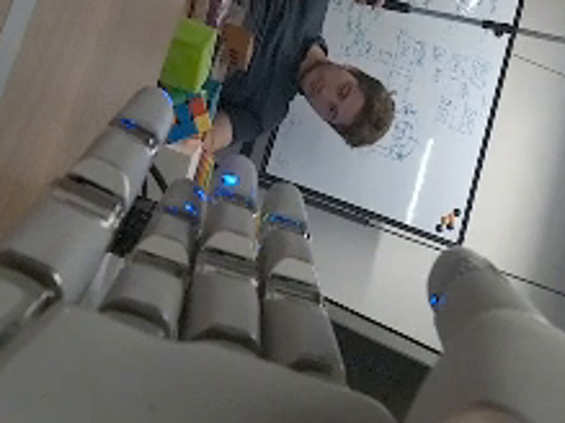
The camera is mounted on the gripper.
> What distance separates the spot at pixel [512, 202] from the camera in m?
The distance between the camera and the spot at pixel [512, 202] comes out to 2.3 m.
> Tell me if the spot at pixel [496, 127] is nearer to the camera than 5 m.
Yes.
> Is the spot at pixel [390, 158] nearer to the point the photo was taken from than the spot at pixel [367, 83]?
No.
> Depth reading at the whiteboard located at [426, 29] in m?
From the lens, the whiteboard located at [426, 29] is about 2.1 m away.
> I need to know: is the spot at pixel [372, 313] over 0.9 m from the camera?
Yes.
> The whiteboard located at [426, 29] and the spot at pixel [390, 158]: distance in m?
The segment joining the whiteboard located at [426, 29] and the spot at pixel [390, 158] has a length of 0.5 m.
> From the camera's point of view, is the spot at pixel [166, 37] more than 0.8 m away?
No.
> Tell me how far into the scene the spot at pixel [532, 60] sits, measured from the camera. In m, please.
The distance between the lens and the spot at pixel [532, 60] is 2.3 m.
